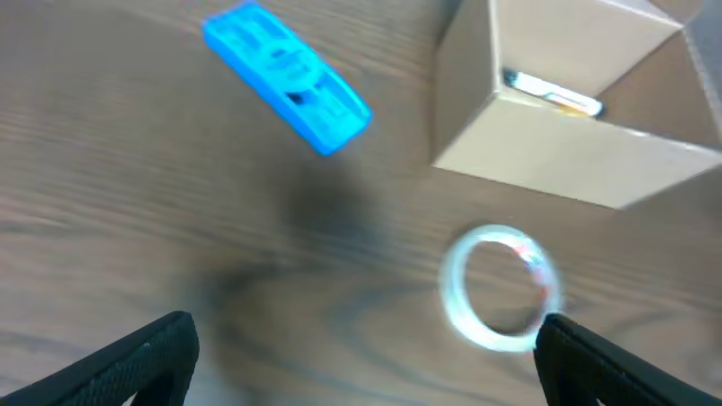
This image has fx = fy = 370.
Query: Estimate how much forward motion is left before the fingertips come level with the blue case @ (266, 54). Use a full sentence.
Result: The approach-axis offset between the TCP and the blue case @ (266, 54) is 23.0 cm.
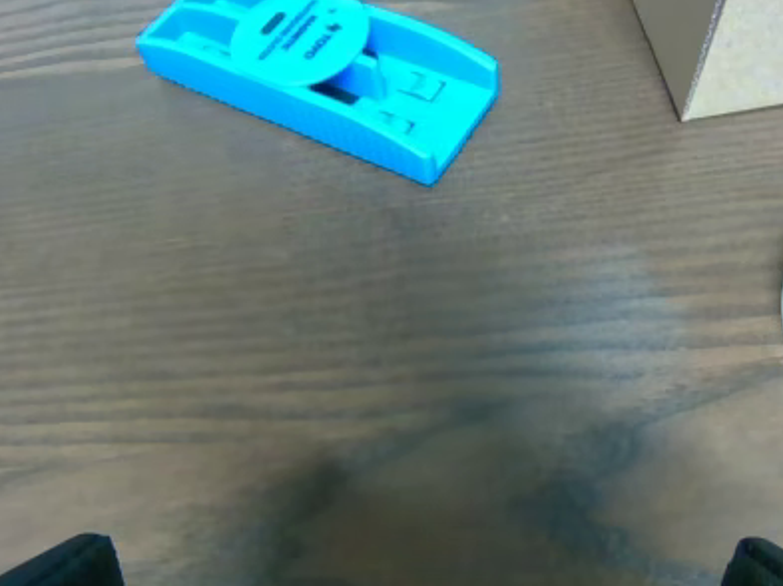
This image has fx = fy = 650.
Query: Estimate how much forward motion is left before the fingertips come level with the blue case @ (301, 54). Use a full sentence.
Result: The approach-axis offset between the TCP and the blue case @ (301, 54) is 18.8 cm.
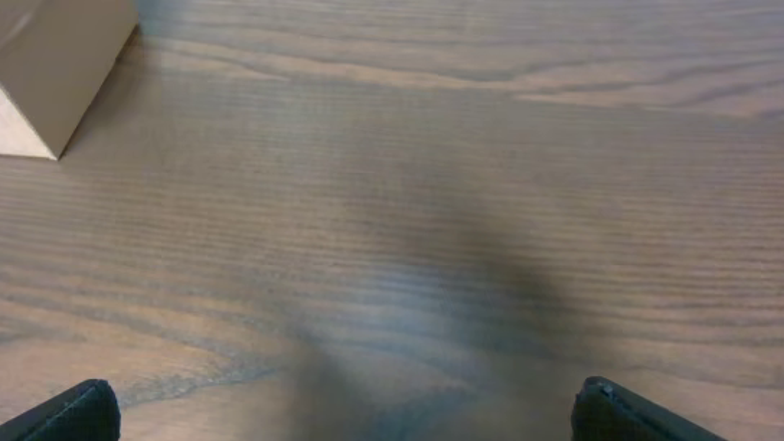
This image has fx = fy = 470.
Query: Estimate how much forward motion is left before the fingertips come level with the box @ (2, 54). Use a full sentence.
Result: The approach-axis offset between the TCP and the box @ (2, 54) is 15.7 cm.
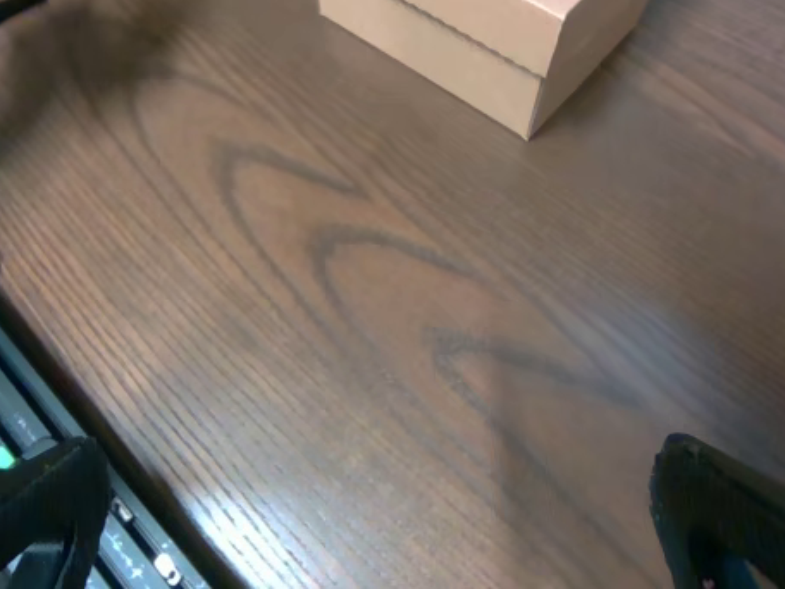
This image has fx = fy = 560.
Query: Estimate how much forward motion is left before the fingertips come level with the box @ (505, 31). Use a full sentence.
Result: The approach-axis offset between the TCP and the box @ (505, 31) is 25.7 cm.
